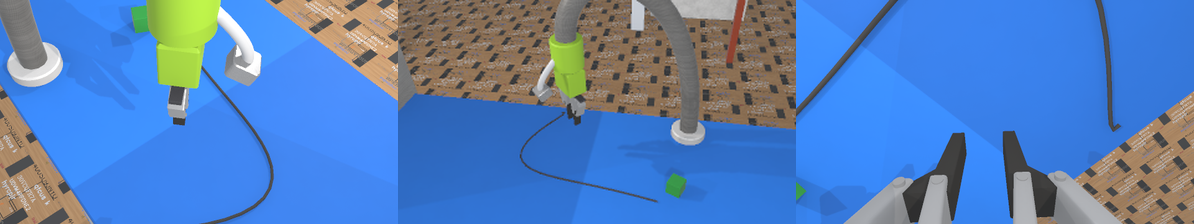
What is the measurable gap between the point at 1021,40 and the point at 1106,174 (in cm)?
134.2

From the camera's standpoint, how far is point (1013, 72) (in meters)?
0.199

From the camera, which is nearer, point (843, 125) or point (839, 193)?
point (843, 125)

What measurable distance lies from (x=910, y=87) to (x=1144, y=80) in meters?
0.244

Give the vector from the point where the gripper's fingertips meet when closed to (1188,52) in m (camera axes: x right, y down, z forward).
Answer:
(0.200, -0.079, 0.075)

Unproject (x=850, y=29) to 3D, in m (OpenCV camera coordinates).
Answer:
(-0.131, -0.075, 0.178)

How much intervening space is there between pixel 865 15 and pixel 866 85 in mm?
66

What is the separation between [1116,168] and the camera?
1229 mm

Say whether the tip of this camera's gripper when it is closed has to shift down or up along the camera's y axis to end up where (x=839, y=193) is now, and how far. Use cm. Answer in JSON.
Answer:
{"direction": "down", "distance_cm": 8.7}

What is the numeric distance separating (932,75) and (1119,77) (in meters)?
0.192

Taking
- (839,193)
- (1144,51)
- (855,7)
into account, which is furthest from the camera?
(839,193)

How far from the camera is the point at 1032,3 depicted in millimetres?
174

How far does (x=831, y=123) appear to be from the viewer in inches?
8.45

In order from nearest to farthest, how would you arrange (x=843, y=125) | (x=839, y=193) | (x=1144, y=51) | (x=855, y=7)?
1. (x=855, y=7)
2. (x=1144, y=51)
3. (x=843, y=125)
4. (x=839, y=193)

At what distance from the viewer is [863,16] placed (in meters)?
0.174

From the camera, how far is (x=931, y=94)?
0.205 metres

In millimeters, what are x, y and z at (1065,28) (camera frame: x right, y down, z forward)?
(65, -78, 183)

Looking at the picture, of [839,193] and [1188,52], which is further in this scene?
[839,193]

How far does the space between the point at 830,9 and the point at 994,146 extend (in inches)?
7.96

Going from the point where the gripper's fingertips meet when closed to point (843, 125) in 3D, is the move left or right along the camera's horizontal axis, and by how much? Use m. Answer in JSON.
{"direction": "left", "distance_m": 0.161}

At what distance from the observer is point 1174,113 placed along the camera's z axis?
3.556 ft

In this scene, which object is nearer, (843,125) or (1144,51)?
(1144,51)

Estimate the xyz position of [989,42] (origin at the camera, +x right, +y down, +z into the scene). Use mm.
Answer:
(-4, -66, 186)

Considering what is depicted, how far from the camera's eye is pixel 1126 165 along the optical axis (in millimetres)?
1224

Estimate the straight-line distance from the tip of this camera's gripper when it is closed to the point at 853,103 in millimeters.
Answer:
168

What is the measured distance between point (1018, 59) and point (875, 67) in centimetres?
14.1

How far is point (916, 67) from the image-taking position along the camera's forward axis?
0.193m
